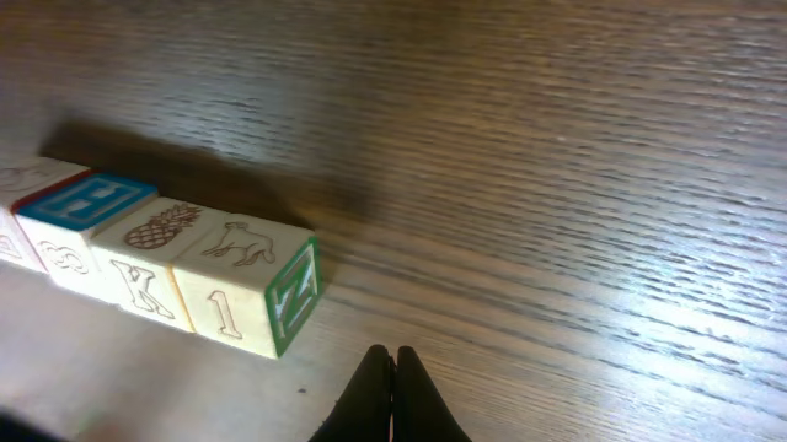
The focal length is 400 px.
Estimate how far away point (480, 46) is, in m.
0.08
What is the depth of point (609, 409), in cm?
12.3
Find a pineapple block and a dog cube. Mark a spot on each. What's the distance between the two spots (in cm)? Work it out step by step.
Pineapple block: pixel (138, 247), depth ≈ 11.4 cm
Dog cube: pixel (247, 271), depth ≈ 10.8 cm
Offset across the image ≈ 3.4 cm
Depth offset = 11.4 − 10.8 = 0.6 cm
Distance = √(offset across the image² + depth offset²) = √(3.4² + 0.6²) = 3.5 cm
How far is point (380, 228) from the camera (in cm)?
11.6
